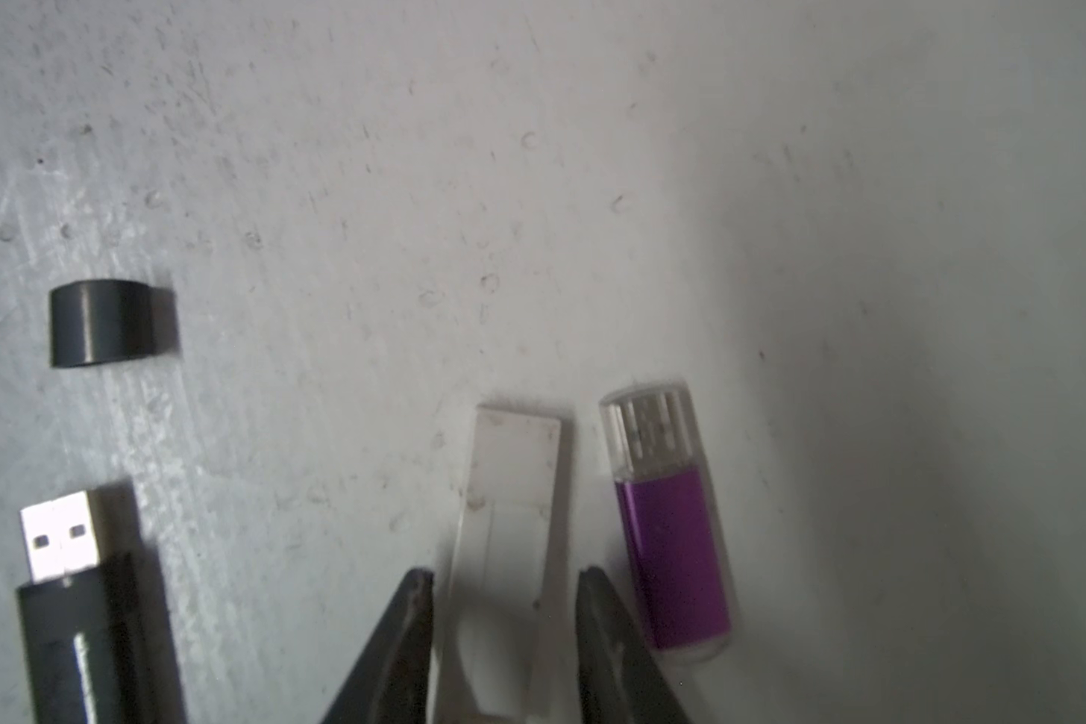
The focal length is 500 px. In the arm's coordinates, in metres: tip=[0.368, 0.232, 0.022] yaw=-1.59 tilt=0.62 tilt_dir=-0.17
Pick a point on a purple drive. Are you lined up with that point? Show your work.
Purple drive: pixel (650, 430)
Spot straight below the gripper: (504, 587)
Offset right in the picture ≈ 0.029 m
Offset up in the picture ≈ 0.029 m
Picture right, in the arm's axes = (cos(yaw), sin(yaw)) = (cos(-1.59), sin(-1.59)) = (-0.019, -1.000)
Picture up, in the arm's axes = (-sin(yaw), cos(yaw)) = (1.000, -0.019)
Move = offset right · picture right + offset up · picture up = 0.029 · (-0.019, -1.000) + 0.029 · (1.000, -0.019) = (0.028, -0.030) m
Goal = tip + move = (0.368, 0.232) + (0.028, -0.030) = (0.396, 0.202) m
Distance to move = √(0.028² + (-0.030)²) = 0.041 m
Lined up (within 0.02 m)? 0.041 ≥ 0.02, so no
